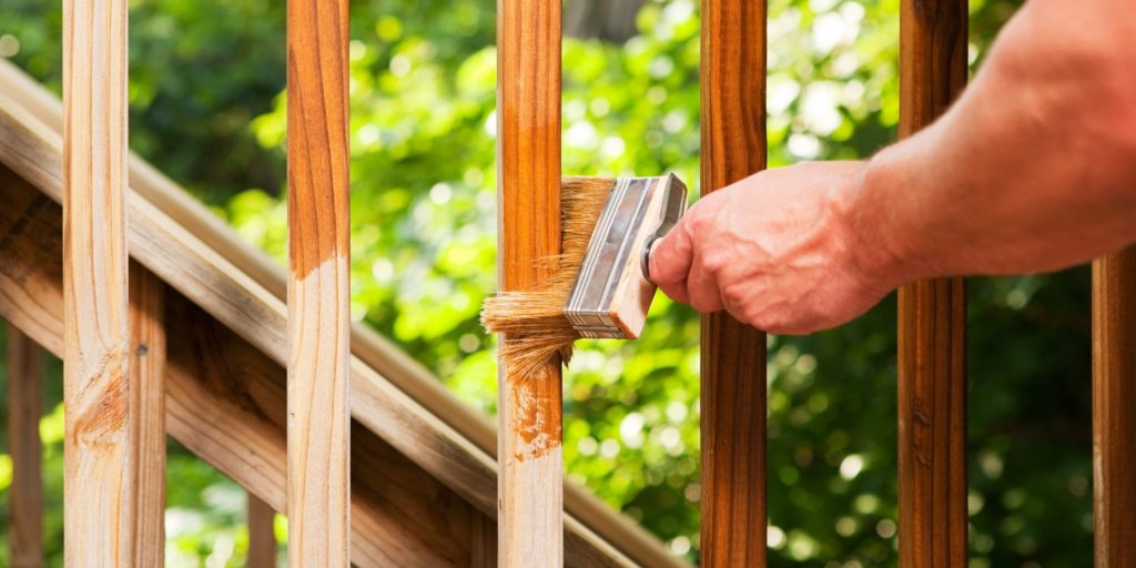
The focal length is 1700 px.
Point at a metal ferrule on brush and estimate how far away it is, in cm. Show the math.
Position in the image: (622, 256)
Endpoints: (590, 336), (656, 178)
Apparent size = sqrt((656 - 590)^2 + (336 - 178)^2) = 171 px
Physical size ≈ 9.9 cm
Depth = focal length * physical size / apparent size = 1700 * 9.9 / 171 = 98.4 cm
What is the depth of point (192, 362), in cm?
108.9
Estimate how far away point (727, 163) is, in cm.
100.4
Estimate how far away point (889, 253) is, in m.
0.881
